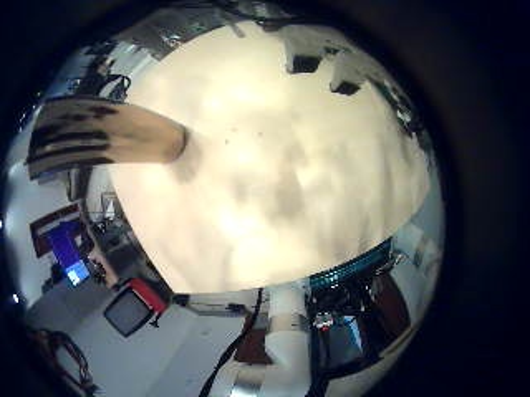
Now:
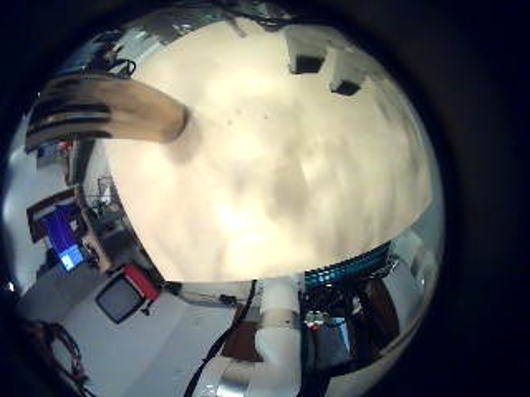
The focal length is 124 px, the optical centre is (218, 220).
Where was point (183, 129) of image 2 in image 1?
[183, 148]
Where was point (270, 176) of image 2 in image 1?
[268, 188]
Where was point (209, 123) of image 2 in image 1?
[209, 138]
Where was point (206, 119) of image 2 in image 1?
[206, 136]
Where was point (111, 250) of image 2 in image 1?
[118, 265]
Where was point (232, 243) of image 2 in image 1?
[237, 254]
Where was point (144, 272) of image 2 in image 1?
[152, 285]
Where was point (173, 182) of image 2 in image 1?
[176, 199]
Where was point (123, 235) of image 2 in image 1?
[128, 249]
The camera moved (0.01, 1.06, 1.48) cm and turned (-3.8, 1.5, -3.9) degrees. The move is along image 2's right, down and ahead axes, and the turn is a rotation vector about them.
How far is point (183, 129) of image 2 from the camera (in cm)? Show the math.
Match in image 1: (183, 148)
Lens distortion: too large to triangulate
Depth ≈ 22.3 cm
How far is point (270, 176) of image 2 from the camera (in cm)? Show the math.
Match in image 1: (268, 188)
Lens distortion: small
Corrected for the turn = (268, 188) rotated by (3.8, -1.5, 3.9) degrees = (268, 183)
Parallax in y = 183 - 176 = 7 px, too small to triangulate
Depth ≈ 20.9 cm
